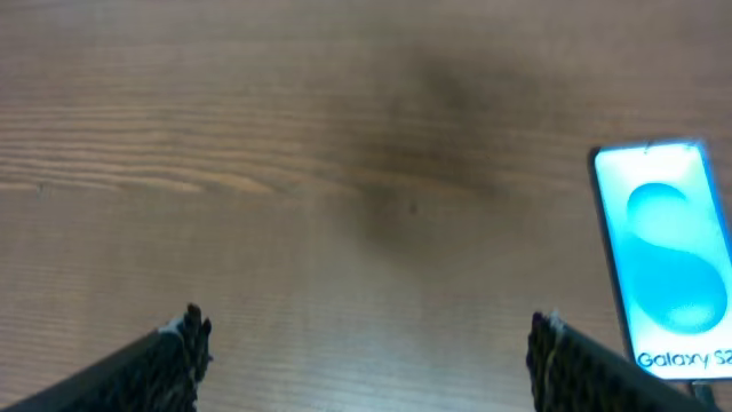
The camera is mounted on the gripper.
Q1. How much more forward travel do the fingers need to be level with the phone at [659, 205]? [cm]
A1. 16.4 cm

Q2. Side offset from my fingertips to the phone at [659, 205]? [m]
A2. right by 0.206 m

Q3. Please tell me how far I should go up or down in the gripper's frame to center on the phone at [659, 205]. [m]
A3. down by 0.042 m

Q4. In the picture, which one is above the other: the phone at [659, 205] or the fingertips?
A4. the phone at [659, 205]

